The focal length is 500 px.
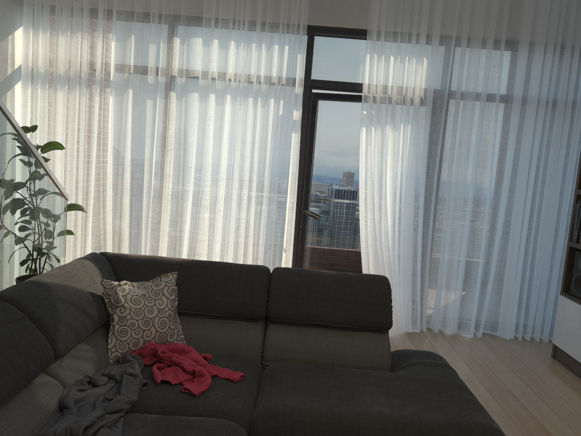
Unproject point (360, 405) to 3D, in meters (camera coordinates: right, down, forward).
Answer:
(0.28, 0.74, 1.98)

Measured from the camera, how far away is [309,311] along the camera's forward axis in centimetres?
256

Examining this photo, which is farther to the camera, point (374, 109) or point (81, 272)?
point (374, 109)

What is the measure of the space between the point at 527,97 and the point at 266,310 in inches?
114

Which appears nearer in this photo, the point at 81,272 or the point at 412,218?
the point at 81,272

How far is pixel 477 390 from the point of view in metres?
3.19

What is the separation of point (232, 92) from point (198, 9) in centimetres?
77

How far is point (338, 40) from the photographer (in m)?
4.31

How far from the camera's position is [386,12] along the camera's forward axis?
4082 mm

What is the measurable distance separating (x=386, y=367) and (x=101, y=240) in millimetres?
2791

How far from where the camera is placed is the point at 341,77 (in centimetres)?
434

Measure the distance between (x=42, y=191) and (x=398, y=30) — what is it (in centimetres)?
289

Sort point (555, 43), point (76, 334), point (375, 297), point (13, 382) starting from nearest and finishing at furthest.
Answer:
1. point (13, 382)
2. point (76, 334)
3. point (375, 297)
4. point (555, 43)

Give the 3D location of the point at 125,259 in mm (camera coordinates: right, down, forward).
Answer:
(-889, 225, 2714)

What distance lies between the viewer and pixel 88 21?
4.02m

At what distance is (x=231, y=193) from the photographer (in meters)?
4.30

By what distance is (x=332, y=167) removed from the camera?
15.0 ft

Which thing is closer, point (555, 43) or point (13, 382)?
point (13, 382)

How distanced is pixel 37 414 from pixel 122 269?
1.06 m

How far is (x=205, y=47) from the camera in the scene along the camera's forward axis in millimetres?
4048

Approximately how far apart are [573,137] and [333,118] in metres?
1.98

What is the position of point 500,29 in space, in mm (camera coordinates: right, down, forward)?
(1679, -1506, 4029)

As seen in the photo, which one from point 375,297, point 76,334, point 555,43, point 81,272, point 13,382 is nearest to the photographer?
point 13,382
